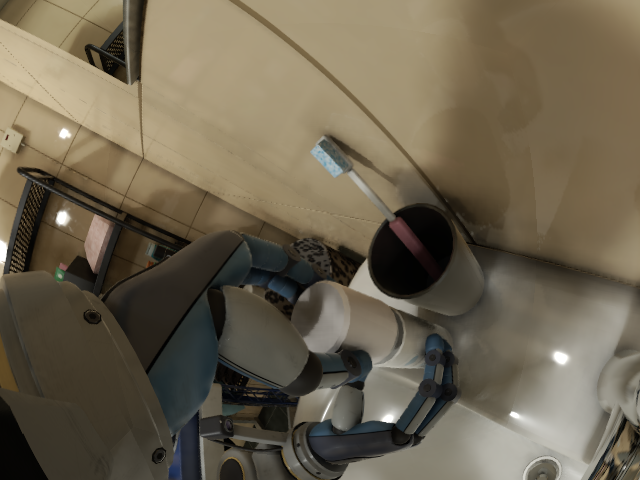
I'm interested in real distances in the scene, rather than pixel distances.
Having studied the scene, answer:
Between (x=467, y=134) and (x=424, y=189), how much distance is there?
3.36 inches

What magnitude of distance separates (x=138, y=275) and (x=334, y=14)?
11.1 cm

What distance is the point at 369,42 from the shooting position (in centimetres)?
8.6

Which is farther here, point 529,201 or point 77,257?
point 77,257

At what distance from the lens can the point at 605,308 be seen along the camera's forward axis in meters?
0.130

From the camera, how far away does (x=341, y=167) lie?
0.583 feet

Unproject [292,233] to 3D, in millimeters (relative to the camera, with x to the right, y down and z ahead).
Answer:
(-132, -31, 1319)

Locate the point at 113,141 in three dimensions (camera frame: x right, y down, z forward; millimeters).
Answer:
(-822, -392, 835)

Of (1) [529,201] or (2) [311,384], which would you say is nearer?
(2) [311,384]

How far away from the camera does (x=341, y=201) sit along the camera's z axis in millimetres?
344

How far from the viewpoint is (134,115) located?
0.335 m

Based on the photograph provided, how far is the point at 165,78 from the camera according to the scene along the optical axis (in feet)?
0.585

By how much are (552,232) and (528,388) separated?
0.126 meters

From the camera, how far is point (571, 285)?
0.161 metres

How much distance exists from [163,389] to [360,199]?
0.898 feet

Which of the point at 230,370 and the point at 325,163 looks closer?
the point at 325,163

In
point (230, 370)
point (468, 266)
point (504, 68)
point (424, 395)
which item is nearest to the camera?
point (504, 68)

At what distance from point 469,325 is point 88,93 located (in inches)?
23.88

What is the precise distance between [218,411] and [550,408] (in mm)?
526

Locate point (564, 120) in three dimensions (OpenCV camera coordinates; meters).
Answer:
(0.091, -0.044, 0.067)

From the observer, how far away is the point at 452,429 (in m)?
0.266

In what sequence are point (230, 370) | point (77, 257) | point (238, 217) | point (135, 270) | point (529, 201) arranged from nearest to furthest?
point (529, 201) < point (77, 257) < point (135, 270) < point (230, 370) < point (238, 217)

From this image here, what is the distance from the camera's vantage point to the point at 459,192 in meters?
0.172
